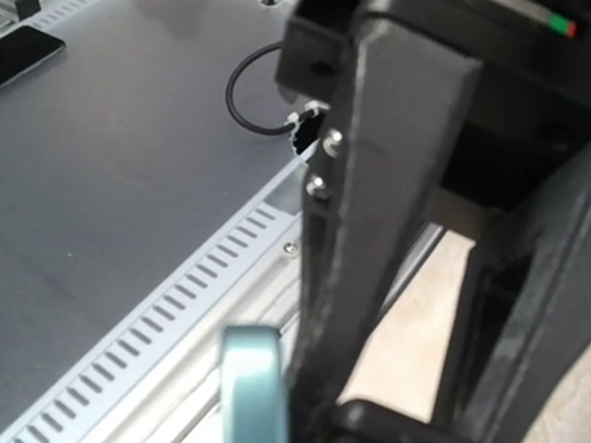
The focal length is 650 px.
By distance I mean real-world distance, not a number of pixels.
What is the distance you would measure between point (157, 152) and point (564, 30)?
430 millimetres

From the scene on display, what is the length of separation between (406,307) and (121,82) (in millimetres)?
329

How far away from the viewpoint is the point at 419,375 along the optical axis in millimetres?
376

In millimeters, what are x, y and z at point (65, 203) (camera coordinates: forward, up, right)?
(465, 13, -170)

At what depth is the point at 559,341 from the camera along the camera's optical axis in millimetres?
101

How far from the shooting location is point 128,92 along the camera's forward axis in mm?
555

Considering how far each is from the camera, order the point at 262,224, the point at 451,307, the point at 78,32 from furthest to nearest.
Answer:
the point at 78,32
the point at 262,224
the point at 451,307

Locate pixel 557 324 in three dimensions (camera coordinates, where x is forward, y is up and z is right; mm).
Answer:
(101, -17, 42)

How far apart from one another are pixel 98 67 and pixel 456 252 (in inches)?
14.45

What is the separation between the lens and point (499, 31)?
10.0 centimetres

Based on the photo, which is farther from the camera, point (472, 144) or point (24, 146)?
point (24, 146)

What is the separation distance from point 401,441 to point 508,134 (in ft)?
0.190

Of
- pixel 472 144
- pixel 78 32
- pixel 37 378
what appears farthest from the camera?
pixel 78 32

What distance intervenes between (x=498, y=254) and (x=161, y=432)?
0.875 ft

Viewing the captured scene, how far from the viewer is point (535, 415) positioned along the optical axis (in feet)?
0.330

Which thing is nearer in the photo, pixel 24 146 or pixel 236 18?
pixel 24 146

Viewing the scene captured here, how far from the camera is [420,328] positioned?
397 mm

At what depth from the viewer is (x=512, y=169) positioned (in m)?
0.132

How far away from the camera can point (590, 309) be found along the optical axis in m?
0.101

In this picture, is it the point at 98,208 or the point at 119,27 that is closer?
the point at 98,208

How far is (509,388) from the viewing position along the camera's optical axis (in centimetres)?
10.1

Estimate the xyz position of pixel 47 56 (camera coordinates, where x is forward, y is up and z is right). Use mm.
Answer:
(588, 158, -238)

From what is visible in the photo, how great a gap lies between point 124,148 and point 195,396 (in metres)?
0.226
